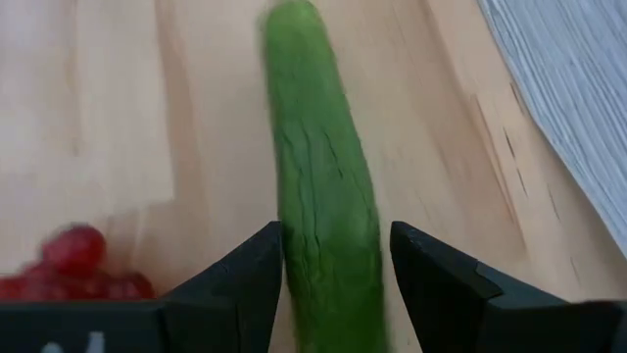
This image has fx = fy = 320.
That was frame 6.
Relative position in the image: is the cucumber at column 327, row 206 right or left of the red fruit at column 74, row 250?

right

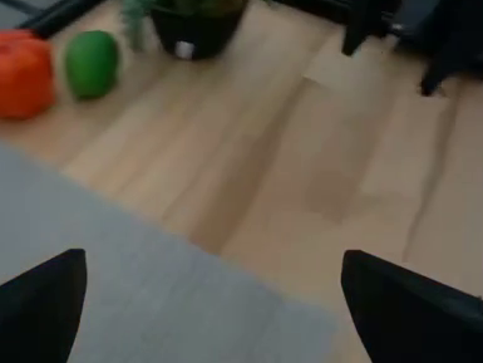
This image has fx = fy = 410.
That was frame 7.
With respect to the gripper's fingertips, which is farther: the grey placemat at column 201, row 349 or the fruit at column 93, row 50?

the fruit

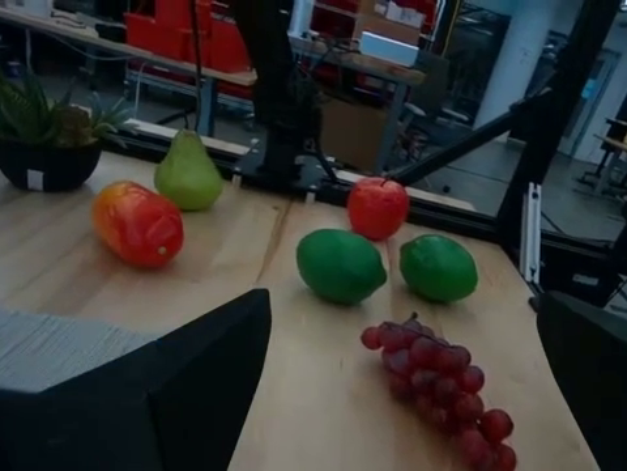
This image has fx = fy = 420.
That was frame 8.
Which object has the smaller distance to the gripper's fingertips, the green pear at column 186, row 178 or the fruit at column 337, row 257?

the fruit

